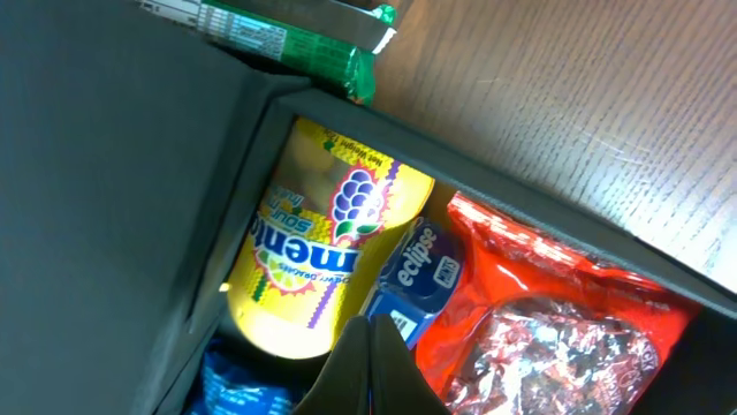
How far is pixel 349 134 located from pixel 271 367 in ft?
0.47

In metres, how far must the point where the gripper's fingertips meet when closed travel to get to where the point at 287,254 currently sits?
0.05

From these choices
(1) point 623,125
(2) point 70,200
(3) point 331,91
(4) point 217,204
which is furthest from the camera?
(1) point 623,125

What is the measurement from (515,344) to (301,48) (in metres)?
0.14

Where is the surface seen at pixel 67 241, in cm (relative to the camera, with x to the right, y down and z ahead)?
(-10.3, 1.2, 12.7)

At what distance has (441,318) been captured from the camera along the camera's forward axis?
0.14 m

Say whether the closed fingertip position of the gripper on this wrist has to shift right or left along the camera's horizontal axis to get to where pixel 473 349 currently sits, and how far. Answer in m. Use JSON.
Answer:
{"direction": "right", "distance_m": 0.040}

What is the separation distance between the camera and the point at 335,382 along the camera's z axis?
0.06 metres

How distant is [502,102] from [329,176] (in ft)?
0.32

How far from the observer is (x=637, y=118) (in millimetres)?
173

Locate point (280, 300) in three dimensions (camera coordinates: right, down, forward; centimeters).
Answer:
(-3.1, 3.4, 13.5)

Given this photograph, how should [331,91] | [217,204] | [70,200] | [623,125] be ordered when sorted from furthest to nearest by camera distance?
[623,125], [331,91], [70,200], [217,204]

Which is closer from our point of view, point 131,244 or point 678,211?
point 131,244

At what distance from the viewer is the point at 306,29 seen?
0.468 ft

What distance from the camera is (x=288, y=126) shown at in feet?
0.41

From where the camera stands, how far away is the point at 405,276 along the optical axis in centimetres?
12.8

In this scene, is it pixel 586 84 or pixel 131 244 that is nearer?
pixel 131 244

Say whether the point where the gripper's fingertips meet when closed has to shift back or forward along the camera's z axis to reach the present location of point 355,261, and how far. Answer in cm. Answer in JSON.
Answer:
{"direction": "forward", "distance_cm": 3.7}

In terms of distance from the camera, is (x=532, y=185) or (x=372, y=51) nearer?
(x=372, y=51)

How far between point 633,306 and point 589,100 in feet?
0.30

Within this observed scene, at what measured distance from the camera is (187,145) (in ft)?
0.33

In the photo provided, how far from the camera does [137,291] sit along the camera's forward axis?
11.7 cm

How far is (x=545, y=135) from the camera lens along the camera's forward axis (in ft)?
0.57

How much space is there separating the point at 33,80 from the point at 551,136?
0.672ft

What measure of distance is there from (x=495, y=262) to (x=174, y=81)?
11.9 centimetres

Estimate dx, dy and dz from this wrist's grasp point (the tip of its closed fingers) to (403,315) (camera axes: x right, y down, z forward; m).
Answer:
(0.013, 0.002, 0.030)

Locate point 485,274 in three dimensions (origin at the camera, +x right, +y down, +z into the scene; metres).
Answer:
(0.044, 0.025, 0.137)
